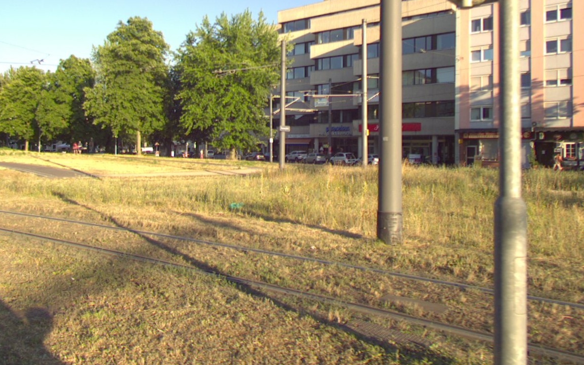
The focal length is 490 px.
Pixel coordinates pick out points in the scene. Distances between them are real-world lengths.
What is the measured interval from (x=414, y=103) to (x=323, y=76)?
1657 cm

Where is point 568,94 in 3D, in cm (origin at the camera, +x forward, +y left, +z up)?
(4812, -2480, 797)

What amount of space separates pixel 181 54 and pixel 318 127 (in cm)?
3058

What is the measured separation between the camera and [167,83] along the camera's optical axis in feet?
187

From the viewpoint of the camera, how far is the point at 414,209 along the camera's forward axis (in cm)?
1353

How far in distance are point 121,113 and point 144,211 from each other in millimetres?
44884

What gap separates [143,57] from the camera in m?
51.9

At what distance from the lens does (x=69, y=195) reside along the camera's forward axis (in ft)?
50.4

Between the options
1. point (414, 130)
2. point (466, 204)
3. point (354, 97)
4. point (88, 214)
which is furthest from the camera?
point (354, 97)

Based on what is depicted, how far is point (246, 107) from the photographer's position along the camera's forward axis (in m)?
51.3

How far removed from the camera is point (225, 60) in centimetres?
4708

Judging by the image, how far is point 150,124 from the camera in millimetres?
56732

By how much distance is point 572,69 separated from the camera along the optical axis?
47801 millimetres

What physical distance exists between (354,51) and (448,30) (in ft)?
48.8

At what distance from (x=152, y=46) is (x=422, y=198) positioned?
49277 mm

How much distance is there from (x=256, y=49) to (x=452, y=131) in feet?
81.6

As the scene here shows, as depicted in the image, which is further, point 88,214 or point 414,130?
point 414,130

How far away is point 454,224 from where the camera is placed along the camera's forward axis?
10569mm

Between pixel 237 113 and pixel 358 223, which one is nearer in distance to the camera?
pixel 358 223

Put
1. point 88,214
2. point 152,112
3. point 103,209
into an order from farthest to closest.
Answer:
point 152,112 > point 103,209 > point 88,214

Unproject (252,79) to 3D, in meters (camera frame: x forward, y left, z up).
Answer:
(48.96, 4.01, 10.06)

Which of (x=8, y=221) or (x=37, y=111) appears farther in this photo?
(x=37, y=111)

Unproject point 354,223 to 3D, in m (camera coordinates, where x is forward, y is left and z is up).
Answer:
(10.01, -1.20, -0.76)
